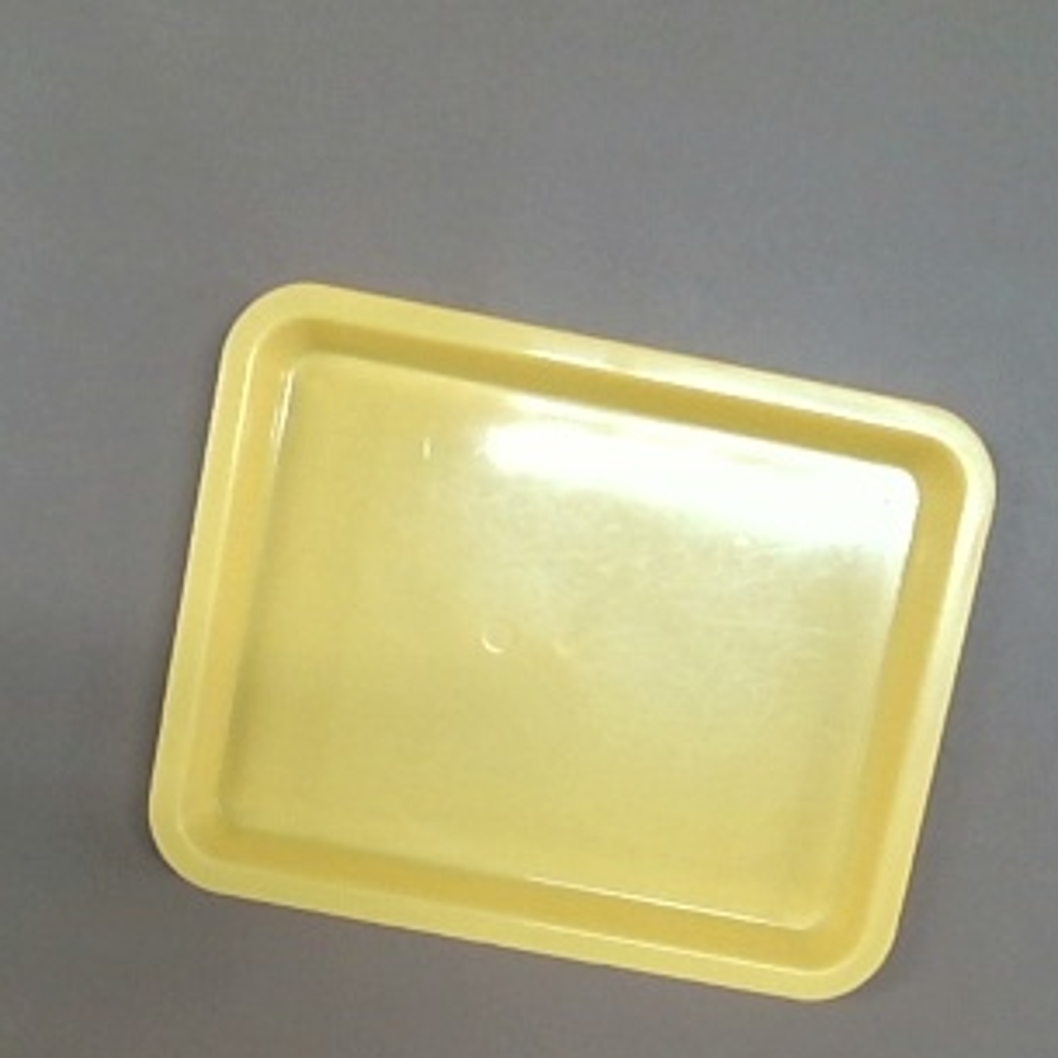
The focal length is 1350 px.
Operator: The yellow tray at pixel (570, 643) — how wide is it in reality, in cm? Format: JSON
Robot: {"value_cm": 33.2}
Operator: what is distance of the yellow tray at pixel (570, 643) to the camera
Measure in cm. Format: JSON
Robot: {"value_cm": 60.1}
